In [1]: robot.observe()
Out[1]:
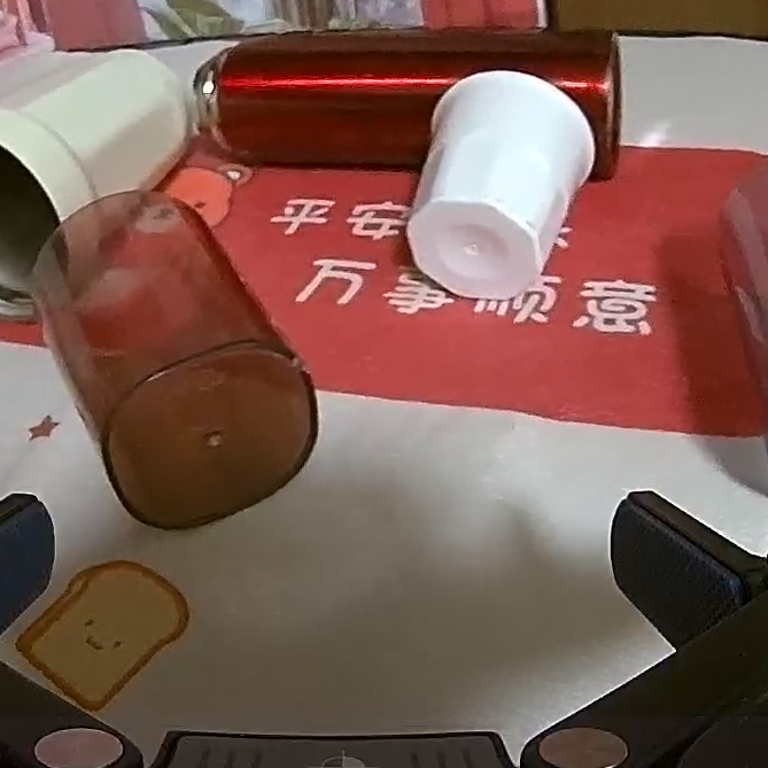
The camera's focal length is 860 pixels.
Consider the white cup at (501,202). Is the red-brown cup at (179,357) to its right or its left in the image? Left.
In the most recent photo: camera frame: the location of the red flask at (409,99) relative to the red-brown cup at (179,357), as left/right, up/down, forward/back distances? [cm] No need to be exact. Right by 7cm, up by 10cm, forward by 15cm.
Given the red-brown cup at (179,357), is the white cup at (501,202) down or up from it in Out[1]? Up.
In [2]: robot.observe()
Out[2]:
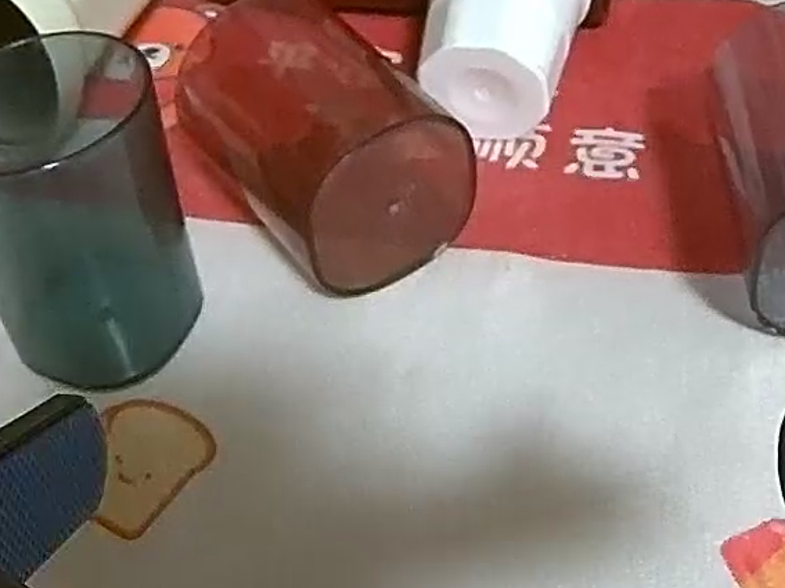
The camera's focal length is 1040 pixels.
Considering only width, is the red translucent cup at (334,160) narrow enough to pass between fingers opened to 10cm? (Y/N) Y.
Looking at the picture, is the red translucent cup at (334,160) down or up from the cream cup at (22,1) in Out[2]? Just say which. Down.
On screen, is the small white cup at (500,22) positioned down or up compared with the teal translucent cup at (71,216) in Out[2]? Up.
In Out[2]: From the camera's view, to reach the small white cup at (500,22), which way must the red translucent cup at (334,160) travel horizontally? Right.
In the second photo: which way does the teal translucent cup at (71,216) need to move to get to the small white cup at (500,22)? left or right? Right.
